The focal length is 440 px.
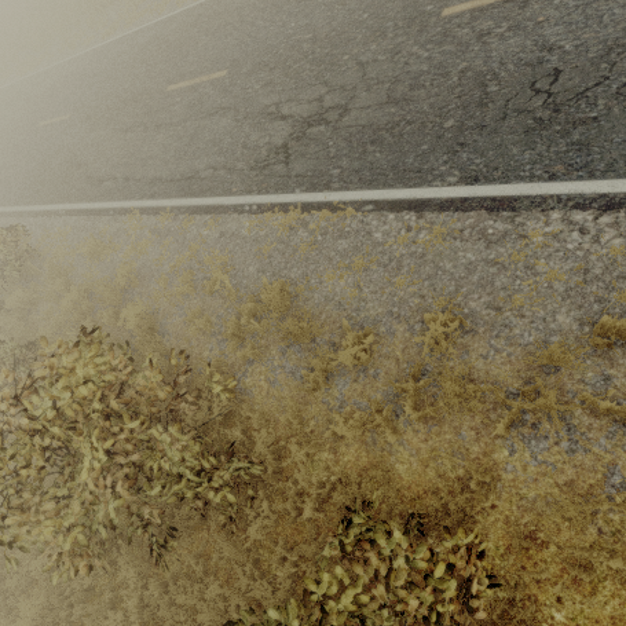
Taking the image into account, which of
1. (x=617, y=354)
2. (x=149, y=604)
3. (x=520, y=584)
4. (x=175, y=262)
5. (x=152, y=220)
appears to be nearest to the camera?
(x=520, y=584)

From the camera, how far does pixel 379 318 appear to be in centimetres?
666

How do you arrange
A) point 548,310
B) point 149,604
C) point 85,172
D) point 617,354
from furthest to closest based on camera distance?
1. point 85,172
2. point 149,604
3. point 548,310
4. point 617,354

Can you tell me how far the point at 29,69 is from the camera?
2067 centimetres

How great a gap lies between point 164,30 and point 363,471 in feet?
48.8

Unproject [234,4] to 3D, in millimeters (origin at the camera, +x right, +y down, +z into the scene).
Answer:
(-2224, -8304, 12784)

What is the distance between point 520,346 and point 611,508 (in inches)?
76.3

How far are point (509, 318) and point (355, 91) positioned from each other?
5.32m

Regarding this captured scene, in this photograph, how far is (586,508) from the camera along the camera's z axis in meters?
4.56

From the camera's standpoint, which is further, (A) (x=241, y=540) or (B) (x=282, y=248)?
(B) (x=282, y=248)

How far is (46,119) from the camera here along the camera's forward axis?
16172 millimetres

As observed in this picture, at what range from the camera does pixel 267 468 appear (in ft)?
20.9

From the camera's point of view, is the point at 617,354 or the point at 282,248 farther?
the point at 282,248

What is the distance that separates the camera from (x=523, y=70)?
722 cm

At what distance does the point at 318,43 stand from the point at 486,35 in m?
3.59

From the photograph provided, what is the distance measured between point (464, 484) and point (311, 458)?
2071 mm

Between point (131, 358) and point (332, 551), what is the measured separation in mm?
4538

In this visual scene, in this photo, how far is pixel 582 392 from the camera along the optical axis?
202 inches

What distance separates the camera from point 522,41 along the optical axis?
746 centimetres

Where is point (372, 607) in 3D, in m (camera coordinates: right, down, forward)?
(0.45, 2.28, 3.24)

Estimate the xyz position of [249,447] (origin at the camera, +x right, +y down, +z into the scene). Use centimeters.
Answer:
(-103, 218, 681)

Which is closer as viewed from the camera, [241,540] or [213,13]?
[241,540]

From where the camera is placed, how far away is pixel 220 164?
9843 mm
